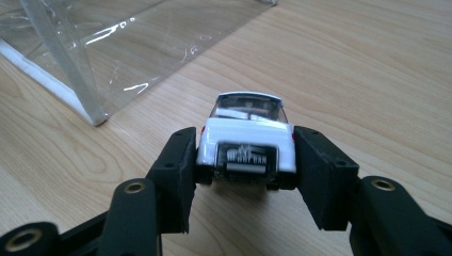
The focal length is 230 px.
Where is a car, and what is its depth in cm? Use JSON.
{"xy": [246, 144], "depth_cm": 8.8}
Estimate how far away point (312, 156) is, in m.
0.082
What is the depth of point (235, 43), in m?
0.231
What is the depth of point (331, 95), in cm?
19.2
